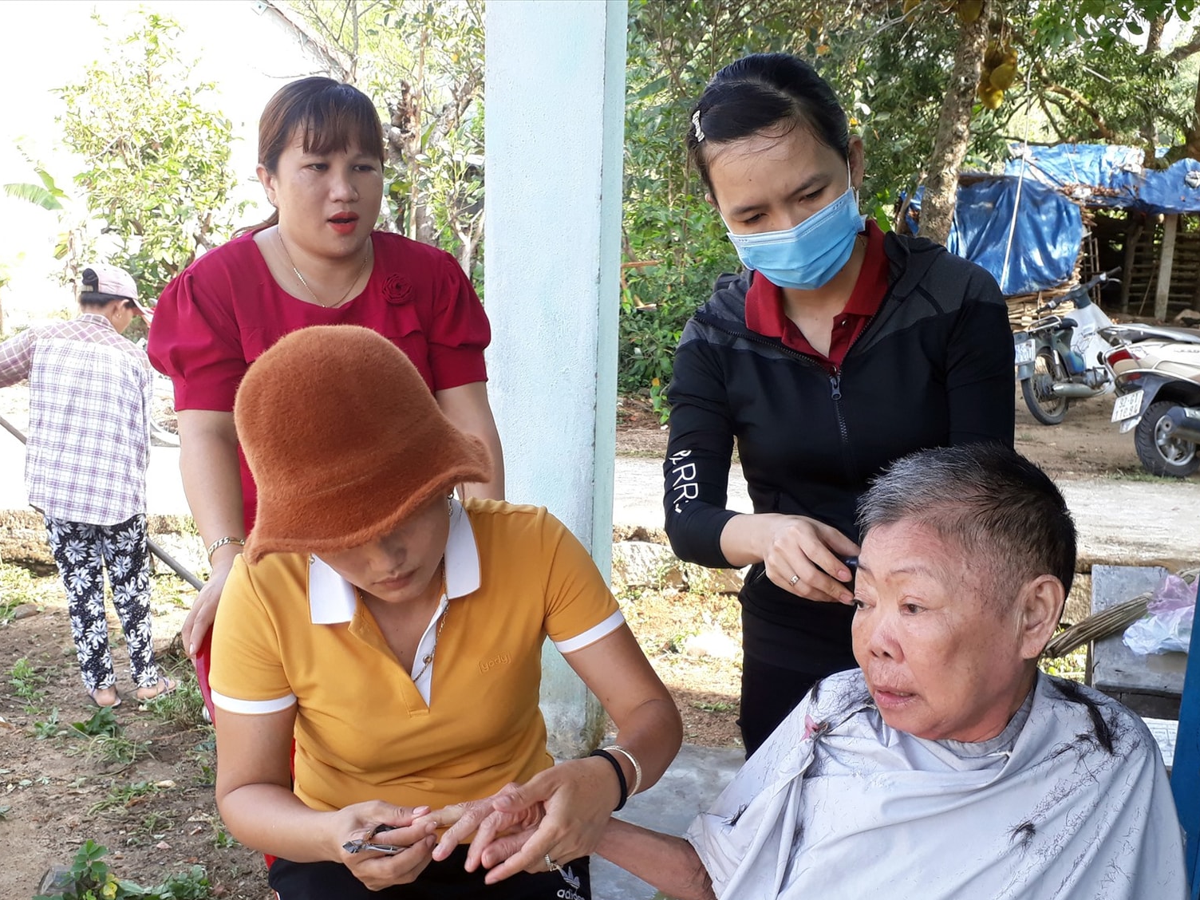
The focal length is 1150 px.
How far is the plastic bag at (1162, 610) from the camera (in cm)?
302.9
